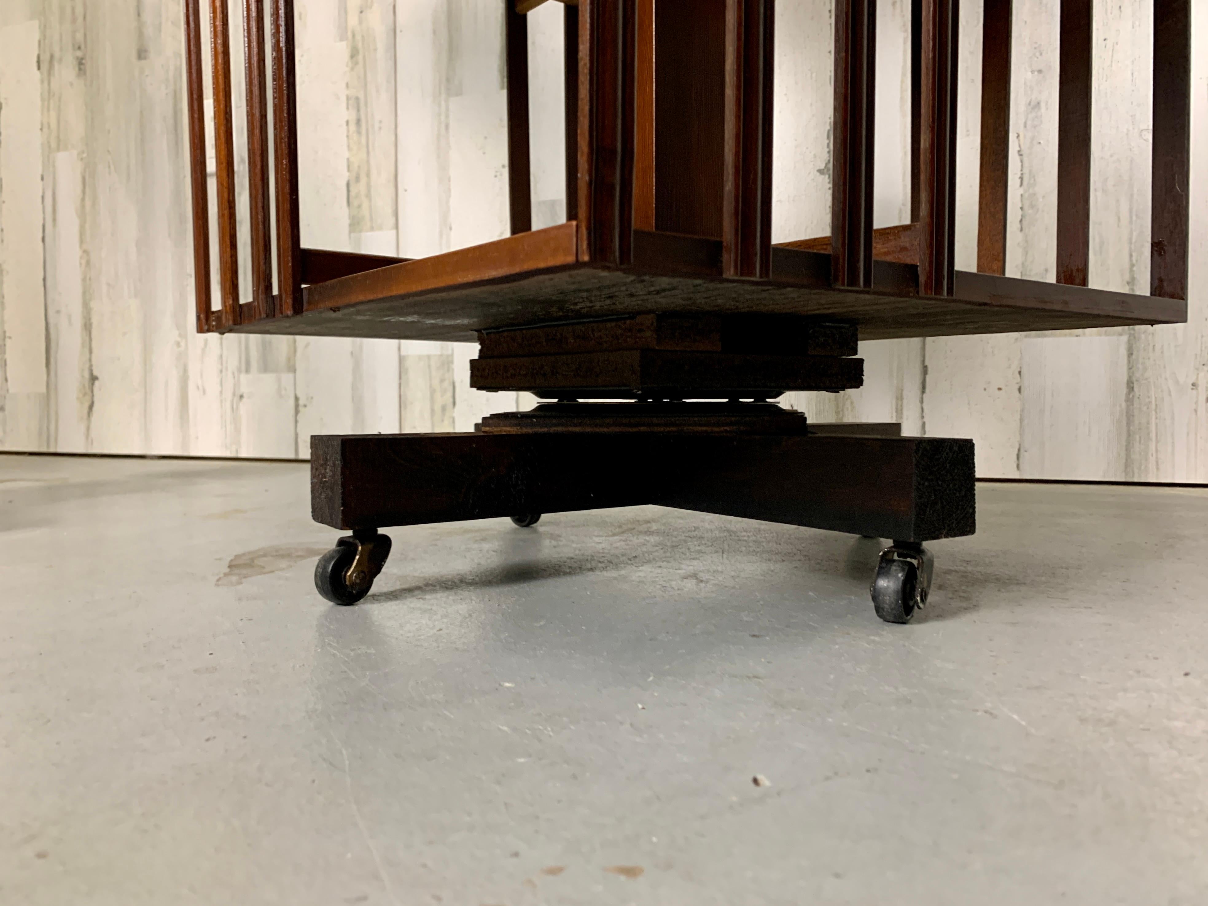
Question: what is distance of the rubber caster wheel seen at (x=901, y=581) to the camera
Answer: Around 58.2 cm.

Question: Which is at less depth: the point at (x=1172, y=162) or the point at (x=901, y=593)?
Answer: That's the point at (x=901, y=593).

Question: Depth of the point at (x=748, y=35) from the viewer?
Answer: The point at (x=748, y=35) sits about 50.7 cm away.

